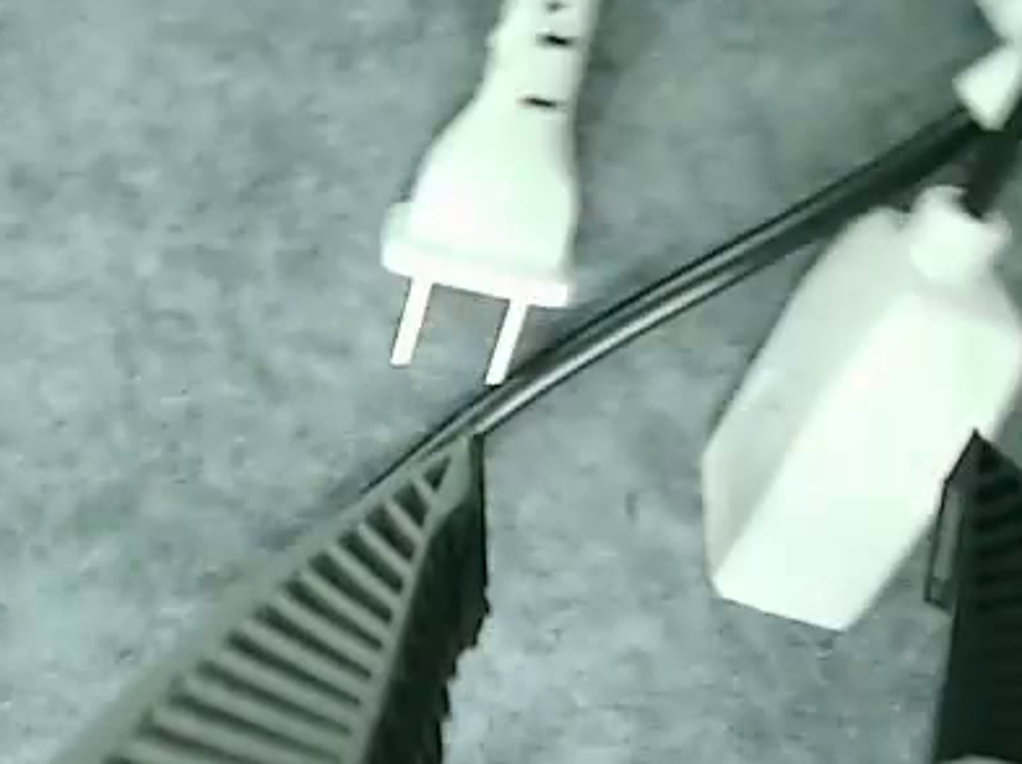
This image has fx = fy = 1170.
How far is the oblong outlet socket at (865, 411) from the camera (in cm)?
15.1
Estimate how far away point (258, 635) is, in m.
0.094
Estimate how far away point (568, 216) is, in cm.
14.6
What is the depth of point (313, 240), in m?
0.154
